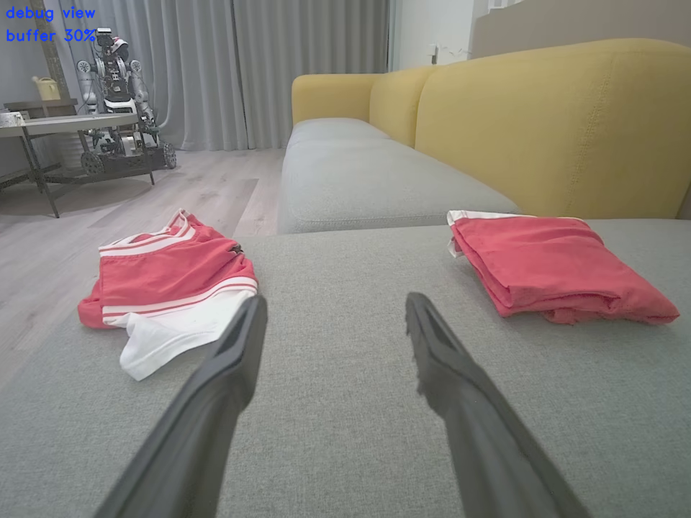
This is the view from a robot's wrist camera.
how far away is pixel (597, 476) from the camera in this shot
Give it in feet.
0.8
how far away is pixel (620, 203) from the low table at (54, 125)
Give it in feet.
7.4
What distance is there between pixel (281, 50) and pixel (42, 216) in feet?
8.3
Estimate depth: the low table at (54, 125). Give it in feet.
5.3
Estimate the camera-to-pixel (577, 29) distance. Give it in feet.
3.4
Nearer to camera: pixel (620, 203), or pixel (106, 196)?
pixel (620, 203)
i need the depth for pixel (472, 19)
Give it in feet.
5.5
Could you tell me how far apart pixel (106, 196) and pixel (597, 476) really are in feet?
8.3
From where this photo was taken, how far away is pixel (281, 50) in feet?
10.7
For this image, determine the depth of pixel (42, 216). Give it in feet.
5.8
